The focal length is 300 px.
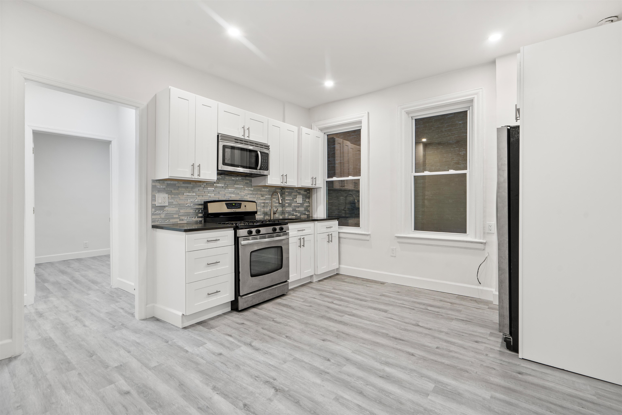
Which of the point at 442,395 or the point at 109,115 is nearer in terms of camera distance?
the point at 442,395

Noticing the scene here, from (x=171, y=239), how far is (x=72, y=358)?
1.10 meters

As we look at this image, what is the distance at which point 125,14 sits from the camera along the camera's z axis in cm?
244

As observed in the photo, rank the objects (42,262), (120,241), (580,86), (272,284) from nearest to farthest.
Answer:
(580,86) < (272,284) < (120,241) < (42,262)

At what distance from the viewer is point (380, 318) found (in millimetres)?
2895

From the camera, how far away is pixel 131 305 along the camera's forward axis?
329 cm

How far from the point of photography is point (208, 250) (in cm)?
282

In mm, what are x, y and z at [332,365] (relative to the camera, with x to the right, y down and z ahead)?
(152, 1094, 2064)

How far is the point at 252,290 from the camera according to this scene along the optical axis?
317cm

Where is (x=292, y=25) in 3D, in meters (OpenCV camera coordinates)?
(-0.16, -1.60, 2.63)

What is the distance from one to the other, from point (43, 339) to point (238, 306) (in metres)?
1.57

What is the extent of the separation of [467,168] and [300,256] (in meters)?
2.35

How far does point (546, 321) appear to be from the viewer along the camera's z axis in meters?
2.00

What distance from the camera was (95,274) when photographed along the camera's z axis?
4.68 metres

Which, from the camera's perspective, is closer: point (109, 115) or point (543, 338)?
point (543, 338)

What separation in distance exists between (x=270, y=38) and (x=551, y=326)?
324 cm

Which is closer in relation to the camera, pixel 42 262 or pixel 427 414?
pixel 427 414

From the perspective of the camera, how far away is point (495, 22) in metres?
2.59

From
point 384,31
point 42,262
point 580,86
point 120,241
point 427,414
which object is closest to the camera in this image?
point 427,414

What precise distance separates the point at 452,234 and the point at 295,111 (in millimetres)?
2974

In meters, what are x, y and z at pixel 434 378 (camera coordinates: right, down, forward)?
(0.79, 1.09, 1.90)

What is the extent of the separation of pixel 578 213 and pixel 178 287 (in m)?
3.12

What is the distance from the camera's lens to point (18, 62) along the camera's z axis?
2.23m
